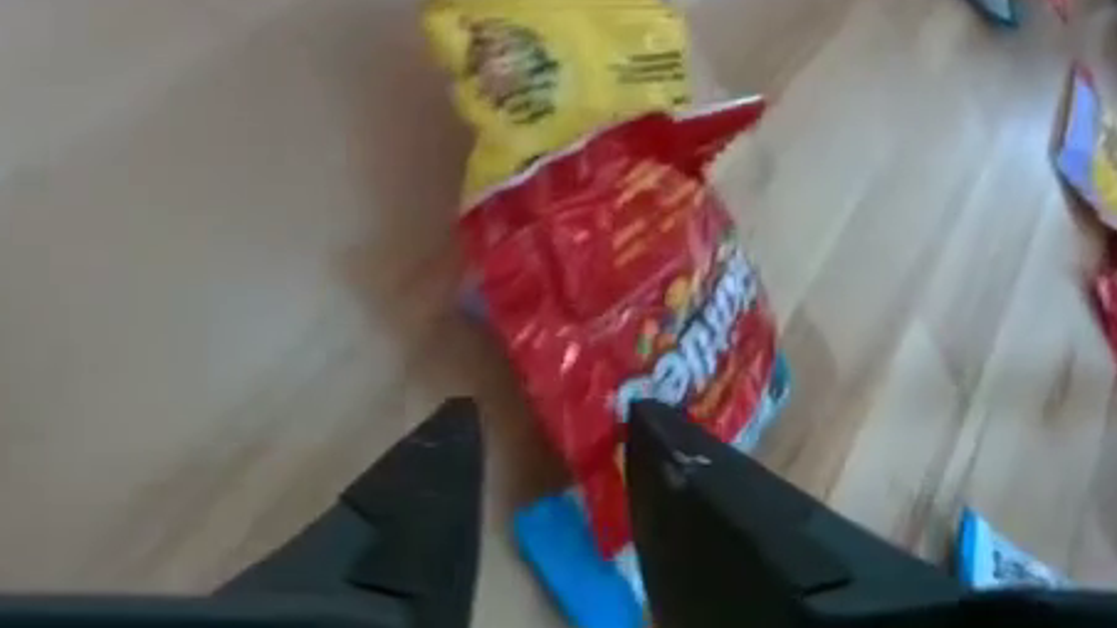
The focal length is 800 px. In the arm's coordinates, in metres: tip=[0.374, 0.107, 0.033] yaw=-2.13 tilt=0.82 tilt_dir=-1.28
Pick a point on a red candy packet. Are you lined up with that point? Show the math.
Red candy packet: pixel (609, 265)
Going straight down, the gripper lands at: (406, 453)
Gap right in the image: about 0.026 m
Gap up in the image: about 0.033 m
Image right, in the arm's axes = (cos(yaw), sin(yaw)) = (cos(-2.13), sin(-2.13)) = (-0.531, -0.848)
Image up, in the arm's axes = (-sin(yaw), cos(yaw)) = (0.848, -0.531)
Move = gap right * image right + gap up * image up = 0.026 * (-0.531, -0.848) + 0.033 * (0.848, -0.531) = (0.014, -0.040) m
New position = tip + move = (0.374, 0.107) + (0.014, -0.040) = (0.388, 0.067) m
Length of the move = sqrt(0.014^2 + (-0.040)^2) = 0.042 m
Lined up (within 0.02 m)? 0.042 >= 0.02, so no
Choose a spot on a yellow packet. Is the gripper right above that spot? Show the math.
Yellow packet: pixel (559, 38)
Going straight down, the gripper lands at: (406, 453)
Gap right in the image: about 0.018 m
Gap up in the image: about 0.077 m
Image right, in the arm's axes = (cos(yaw), sin(yaw)) = (cos(-2.13), sin(-2.13)) = (-0.531, -0.848)
Image up, in the arm's axes = (-sin(yaw), cos(yaw)) = (0.848, -0.531)
Move = gap right * image right + gap up * image up = 0.018 * (-0.531, -0.848) + 0.077 * (0.848, -0.531) = (0.056, -0.056) m
New position = tip + move = (0.374, 0.107) + (0.056, -0.056) = (0.430, 0.051) m
Length of the move = sqrt(0.056^2 + (-0.056)^2) = 0.079 m
Lined up (within 0.02 m)? 0.079 >= 0.02, so no
